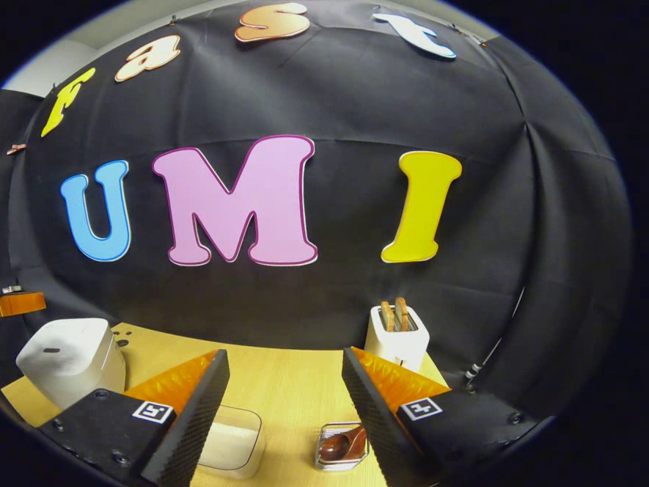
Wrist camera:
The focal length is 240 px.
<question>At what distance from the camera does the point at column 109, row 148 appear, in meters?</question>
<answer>Maybe 0.347 m.</answer>
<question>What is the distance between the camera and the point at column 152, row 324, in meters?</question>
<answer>Somewhere near 0.583 m.</answer>
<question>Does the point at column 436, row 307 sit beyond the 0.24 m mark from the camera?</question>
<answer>Yes</answer>
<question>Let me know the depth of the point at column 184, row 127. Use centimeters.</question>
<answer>Its depth is about 38.2 cm.</answer>
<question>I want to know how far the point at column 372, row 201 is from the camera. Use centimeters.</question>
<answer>48.0 cm, roughly.</answer>
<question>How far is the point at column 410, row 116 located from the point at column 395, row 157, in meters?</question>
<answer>Straight line: 0.118 m.</answer>
